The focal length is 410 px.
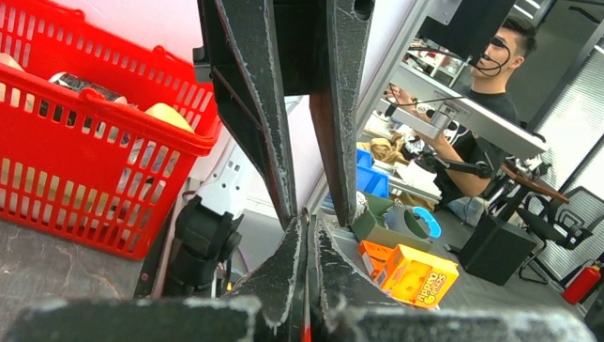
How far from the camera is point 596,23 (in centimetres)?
418.3

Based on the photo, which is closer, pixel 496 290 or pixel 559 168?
pixel 496 290

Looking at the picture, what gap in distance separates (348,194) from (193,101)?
683mm

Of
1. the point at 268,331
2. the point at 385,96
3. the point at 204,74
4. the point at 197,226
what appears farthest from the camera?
the point at 385,96

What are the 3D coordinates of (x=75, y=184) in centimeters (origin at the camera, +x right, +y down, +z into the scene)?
(-29.6, 1.8, 53.5)

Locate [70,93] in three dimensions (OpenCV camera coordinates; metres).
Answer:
(-0.263, -0.088, 0.465)

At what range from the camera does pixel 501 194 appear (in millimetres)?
3637

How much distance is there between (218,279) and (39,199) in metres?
0.276

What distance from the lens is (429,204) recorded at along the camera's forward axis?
58.17 inches

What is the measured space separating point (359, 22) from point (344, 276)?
0.098 m

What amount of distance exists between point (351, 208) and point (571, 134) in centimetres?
489.6

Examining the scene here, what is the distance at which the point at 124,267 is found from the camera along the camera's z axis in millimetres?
595

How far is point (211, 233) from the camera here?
542 mm

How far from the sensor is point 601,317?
733 millimetres

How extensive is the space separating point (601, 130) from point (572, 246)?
1.306 m

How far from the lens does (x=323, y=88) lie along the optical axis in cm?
15.9

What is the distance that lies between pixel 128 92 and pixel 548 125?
4729mm

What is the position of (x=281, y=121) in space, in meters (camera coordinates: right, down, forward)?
(-0.007, -0.018, 0.148)

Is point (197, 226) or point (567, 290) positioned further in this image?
point (567, 290)

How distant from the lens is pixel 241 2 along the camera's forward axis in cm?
13.7

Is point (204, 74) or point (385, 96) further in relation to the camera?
point (385, 96)

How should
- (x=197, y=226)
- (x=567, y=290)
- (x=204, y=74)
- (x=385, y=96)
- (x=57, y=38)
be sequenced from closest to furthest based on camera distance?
(x=204, y=74) < (x=197, y=226) < (x=57, y=38) < (x=385, y=96) < (x=567, y=290)

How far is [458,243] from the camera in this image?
11.378 ft
